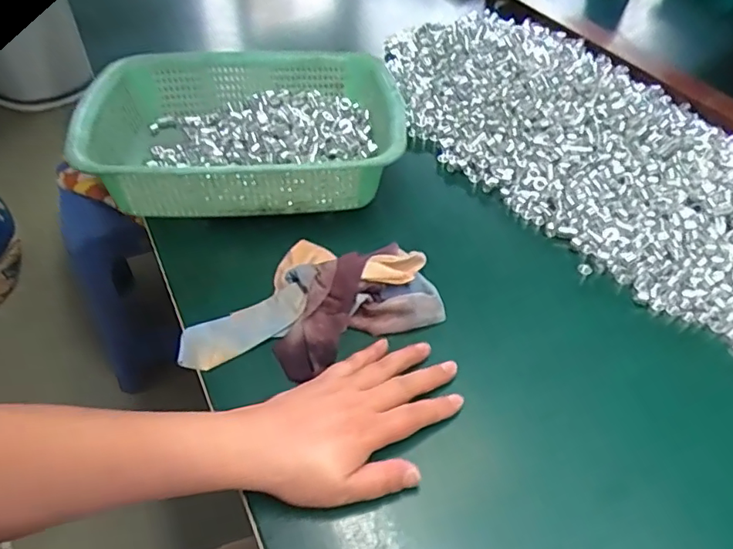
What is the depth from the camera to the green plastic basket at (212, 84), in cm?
56.4
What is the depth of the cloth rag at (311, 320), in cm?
44.9
